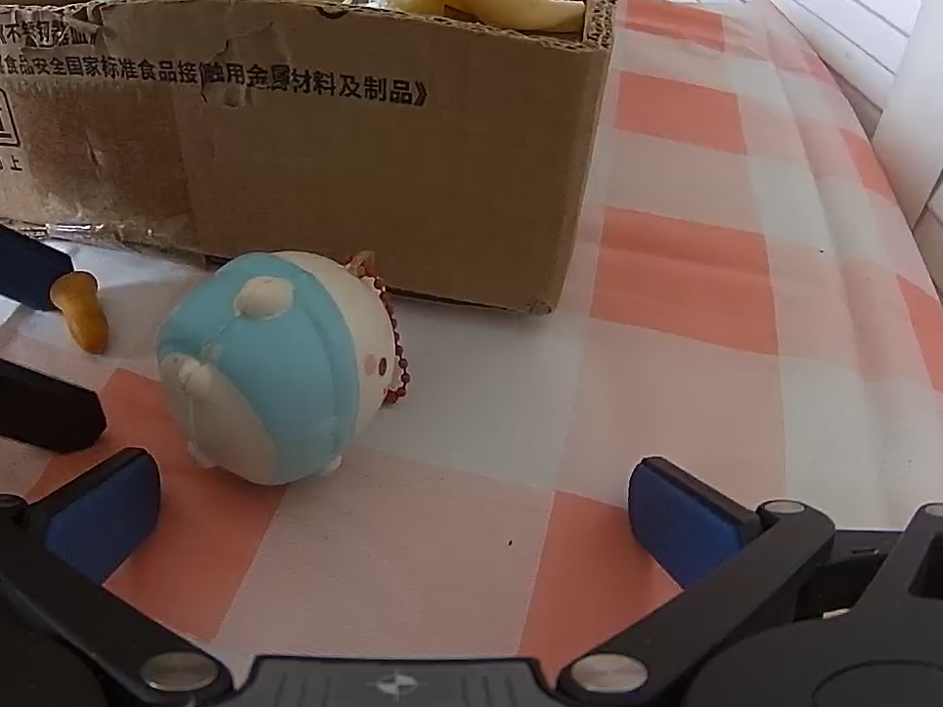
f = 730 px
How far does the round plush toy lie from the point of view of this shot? 12.2 cm
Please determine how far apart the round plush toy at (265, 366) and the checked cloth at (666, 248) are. 14.3 cm
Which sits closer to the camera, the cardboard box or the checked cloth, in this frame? the cardboard box
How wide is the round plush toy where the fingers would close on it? 4.3 cm
